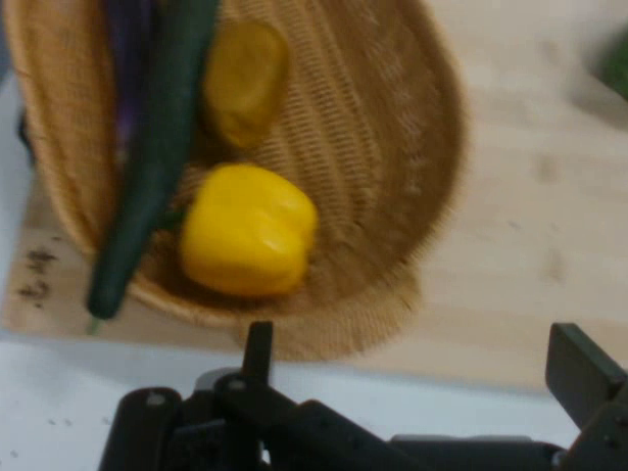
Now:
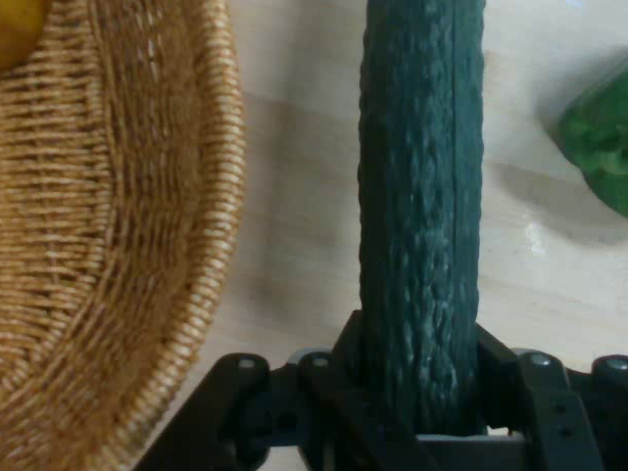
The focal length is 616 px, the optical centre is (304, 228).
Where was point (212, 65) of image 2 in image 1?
[441, 57]
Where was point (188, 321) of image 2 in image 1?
[460, 156]
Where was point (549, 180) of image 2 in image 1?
[602, 101]
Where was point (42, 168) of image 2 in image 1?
[342, 137]
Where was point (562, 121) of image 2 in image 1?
[601, 69]
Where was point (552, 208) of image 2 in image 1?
[608, 115]
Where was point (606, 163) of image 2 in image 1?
out of view
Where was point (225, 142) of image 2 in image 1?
[456, 85]
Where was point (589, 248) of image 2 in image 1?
out of view
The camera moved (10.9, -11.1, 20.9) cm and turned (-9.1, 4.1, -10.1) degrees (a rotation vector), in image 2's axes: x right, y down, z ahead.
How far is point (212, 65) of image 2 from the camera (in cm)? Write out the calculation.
Same point in image 1: (441, 57)
Lens distortion: small
With the camera's turn undone = (441, 57) rotated by (9.1, -4.1, 10.1) degrees = (439, -25)
Disparity in x = 439 - 212 = 227 px
Pixels from centre = 439 - 304 = 135 px
Depth = (focal length * move right - pixels from centre * move ahead) / disparity = (616 * 10.9 - 135 * 20.9) / 227 = (6714.4 - 2821.5) / 227 = 3892.9 / 227 = 17.1 cm
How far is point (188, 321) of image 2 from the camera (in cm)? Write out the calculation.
Same point in image 1: (460, 156)
Lens distortion: small
With the camera's turn undone = (460, 156) rotated by (9.1, -4.1, 10.1) degrees = (437, 82)
Disparity in x = 437 - 188 = 249 px
Pixels from centre = 437 - 304 = 133 px
Depth = (focal length * move right - pixels from centre * move ahead) / disparity = (616 * 10.9 - 133 * 20.9) / 249 = (6714.4 - 2779.7) / 249 = 3934.7 / 249 = 15.8 cm
